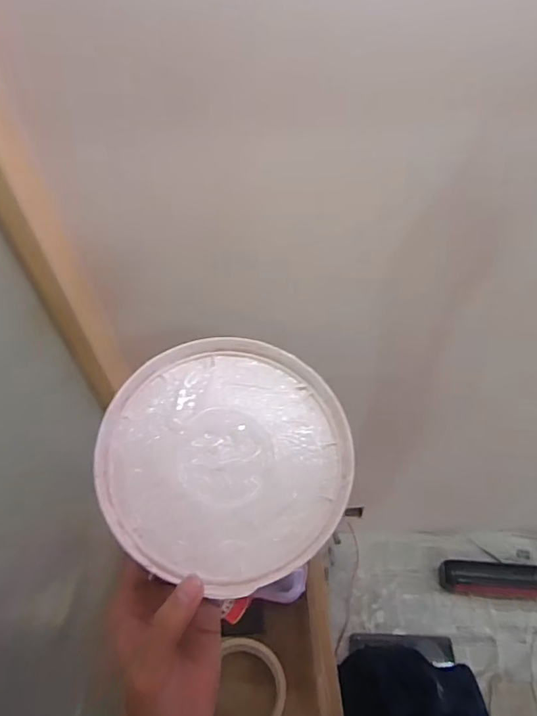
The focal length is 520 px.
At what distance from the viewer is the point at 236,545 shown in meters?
0.34

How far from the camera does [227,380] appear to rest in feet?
1.26

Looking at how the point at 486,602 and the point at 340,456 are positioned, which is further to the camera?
the point at 486,602

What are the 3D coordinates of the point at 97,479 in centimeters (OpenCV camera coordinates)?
(-11.2, 8.0, 33.8)

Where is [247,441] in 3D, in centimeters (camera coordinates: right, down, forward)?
(-1.5, 5.9, 36.7)

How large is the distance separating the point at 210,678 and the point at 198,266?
33.7 centimetres

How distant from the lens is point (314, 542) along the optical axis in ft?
1.12

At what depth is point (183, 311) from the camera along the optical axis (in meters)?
0.51

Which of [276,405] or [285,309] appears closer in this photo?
[276,405]

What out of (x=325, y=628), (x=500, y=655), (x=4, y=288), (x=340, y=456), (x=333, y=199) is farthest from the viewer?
(x=500, y=655)

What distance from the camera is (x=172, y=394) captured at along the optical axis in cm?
37.6

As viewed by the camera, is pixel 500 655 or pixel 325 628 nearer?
pixel 325 628

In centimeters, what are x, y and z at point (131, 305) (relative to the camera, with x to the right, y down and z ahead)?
(-12.8, -4.9, 48.6)

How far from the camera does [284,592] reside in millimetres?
565

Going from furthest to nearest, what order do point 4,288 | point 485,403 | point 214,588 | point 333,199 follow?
point 485,403
point 4,288
point 333,199
point 214,588

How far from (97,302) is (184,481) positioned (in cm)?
20.0

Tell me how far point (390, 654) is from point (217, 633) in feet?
1.78

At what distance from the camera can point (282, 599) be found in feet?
1.84

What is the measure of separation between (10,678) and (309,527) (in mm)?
425

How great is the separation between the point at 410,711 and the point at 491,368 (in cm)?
51.8

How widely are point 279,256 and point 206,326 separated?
3.97 inches

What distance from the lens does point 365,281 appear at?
506 millimetres

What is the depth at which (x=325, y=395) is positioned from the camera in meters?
0.38
